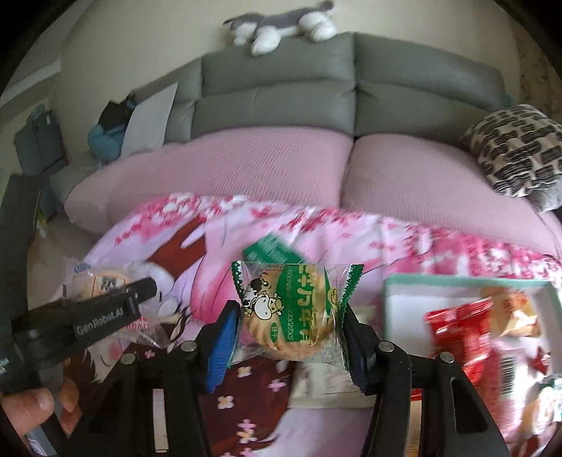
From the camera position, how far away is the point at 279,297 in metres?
0.101

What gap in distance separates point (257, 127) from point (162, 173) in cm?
43.6

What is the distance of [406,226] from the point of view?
26.5 cm

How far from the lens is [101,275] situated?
0.137 meters

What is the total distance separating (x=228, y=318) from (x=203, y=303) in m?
0.122

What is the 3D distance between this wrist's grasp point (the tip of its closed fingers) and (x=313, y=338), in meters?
0.038

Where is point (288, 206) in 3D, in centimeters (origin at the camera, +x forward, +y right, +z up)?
(31.7, 0.5, 6.1)

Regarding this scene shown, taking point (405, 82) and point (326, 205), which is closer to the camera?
point (326, 205)

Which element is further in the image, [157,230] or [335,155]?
[335,155]

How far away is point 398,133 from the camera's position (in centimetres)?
63.3

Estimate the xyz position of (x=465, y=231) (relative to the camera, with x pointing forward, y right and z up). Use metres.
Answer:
(0.247, 0.279, 0.026)

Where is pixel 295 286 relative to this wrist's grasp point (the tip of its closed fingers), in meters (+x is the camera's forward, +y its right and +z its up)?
(-0.026, 0.004, 0.018)

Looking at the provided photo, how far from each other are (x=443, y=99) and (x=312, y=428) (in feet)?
3.332

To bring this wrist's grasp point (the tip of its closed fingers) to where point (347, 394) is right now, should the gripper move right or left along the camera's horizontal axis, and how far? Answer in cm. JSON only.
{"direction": "right", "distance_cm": 4.5}

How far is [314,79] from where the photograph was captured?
0.687 meters

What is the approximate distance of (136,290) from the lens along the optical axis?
133mm

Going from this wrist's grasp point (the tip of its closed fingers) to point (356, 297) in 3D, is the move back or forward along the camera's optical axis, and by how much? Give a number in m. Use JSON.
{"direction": "forward", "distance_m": 0.062}

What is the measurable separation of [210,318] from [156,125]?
115.9 centimetres

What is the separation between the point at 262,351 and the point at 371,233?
20.9 cm

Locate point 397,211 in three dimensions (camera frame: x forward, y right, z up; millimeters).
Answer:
(305, 177, 58)

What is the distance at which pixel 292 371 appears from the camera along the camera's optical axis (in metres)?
0.151

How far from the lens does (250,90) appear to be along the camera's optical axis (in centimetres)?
76.4

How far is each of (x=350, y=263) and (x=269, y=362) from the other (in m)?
0.131

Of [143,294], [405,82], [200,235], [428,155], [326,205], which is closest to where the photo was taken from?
[143,294]

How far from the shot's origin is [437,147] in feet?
1.655

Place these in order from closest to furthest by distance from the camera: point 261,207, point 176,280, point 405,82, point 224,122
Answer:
point 176,280 < point 261,207 < point 405,82 < point 224,122

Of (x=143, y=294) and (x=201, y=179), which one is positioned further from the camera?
(x=201, y=179)
